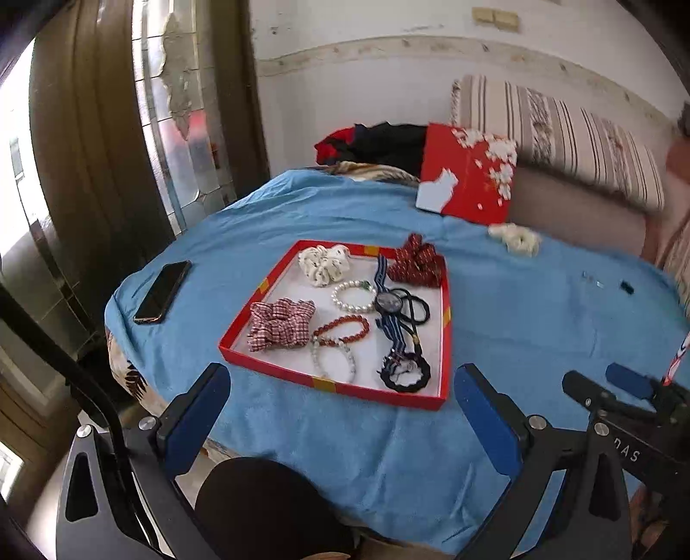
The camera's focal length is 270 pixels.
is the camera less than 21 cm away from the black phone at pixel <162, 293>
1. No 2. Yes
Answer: 1
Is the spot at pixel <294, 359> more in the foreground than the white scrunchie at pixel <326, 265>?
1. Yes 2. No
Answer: 1
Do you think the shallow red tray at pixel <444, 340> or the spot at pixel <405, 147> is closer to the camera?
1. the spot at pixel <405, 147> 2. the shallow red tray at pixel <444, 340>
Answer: 2
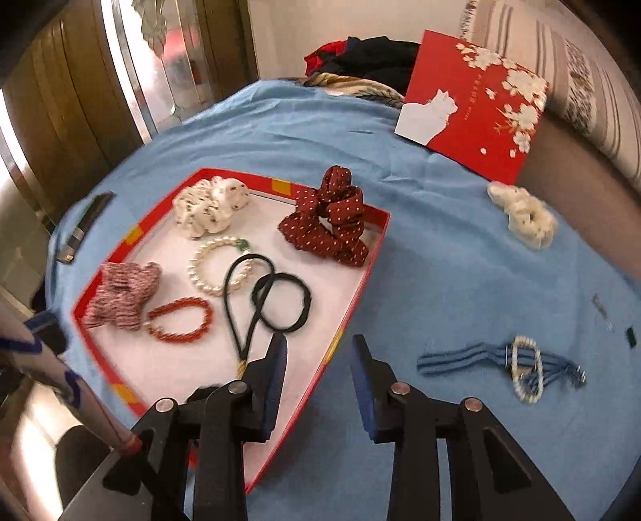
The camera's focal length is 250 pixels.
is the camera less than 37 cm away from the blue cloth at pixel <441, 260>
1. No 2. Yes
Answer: 2
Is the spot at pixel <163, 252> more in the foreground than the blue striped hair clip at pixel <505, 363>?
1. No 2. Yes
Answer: 1
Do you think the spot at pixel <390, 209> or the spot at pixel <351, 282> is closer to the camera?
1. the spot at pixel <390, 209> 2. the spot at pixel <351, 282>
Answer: 2
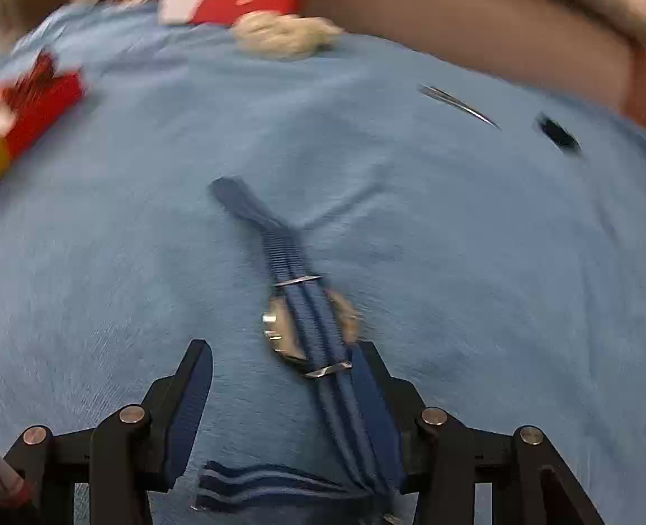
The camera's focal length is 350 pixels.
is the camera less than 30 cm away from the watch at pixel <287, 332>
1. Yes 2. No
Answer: 1
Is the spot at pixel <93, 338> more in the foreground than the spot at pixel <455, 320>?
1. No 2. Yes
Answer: 2
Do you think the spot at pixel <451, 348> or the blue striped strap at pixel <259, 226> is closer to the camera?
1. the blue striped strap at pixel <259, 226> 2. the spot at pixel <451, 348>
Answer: 2
